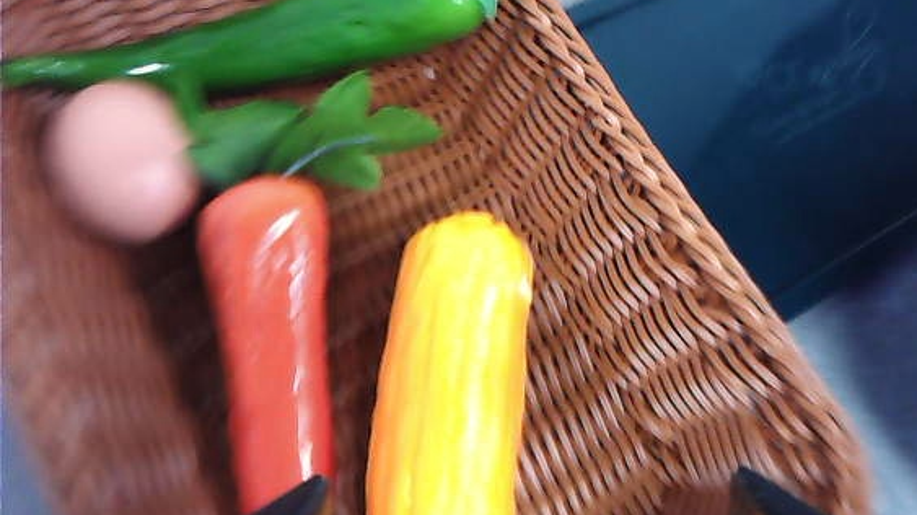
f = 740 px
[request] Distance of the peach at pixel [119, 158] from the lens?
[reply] 23.2 centimetres
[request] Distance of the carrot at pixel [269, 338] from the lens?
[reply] 22.4 centimetres
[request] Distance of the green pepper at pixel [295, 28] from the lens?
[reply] 25.7 centimetres
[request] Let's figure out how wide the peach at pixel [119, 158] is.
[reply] 4.5 centimetres
